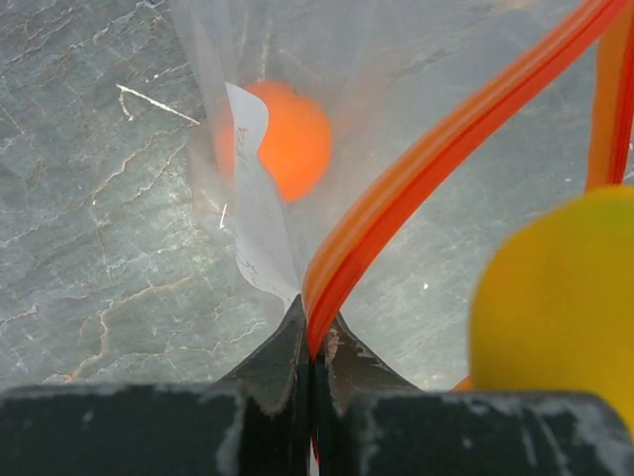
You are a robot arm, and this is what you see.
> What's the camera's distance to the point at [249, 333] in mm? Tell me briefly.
Roughly 372mm.
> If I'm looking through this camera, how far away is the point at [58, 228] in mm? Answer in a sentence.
I'd estimate 331mm.
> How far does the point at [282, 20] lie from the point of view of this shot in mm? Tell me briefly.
Estimated at 309mm.
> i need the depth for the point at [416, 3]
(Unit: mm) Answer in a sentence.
The camera is 316mm from the point at [416, 3].
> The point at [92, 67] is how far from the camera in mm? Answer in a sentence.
The camera is 303mm from the point at [92, 67].
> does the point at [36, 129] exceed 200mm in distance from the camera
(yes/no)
Yes
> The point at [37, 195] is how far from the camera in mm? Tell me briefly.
Somewhere near 322mm.
